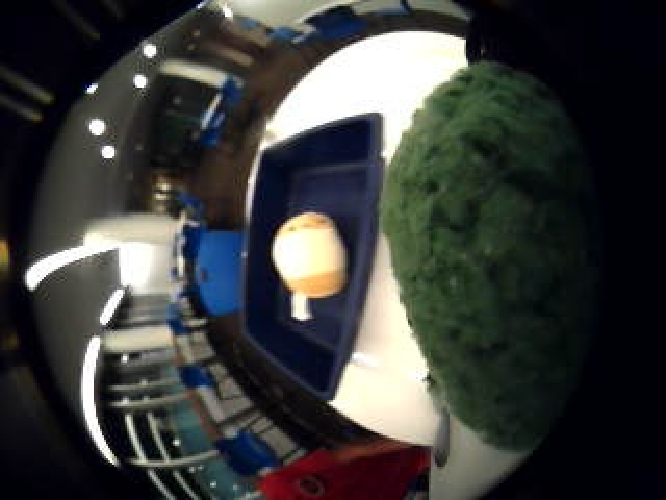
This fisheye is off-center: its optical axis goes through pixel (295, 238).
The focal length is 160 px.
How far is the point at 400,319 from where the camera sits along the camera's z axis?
0.214 meters

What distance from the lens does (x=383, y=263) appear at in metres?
0.241

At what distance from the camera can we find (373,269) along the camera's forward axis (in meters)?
0.252

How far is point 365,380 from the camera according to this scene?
236mm

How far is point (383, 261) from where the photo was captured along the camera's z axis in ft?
0.790

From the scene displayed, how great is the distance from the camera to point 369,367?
9.27 inches

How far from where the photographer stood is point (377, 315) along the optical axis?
24.0 centimetres

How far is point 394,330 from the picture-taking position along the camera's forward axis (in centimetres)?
21.8
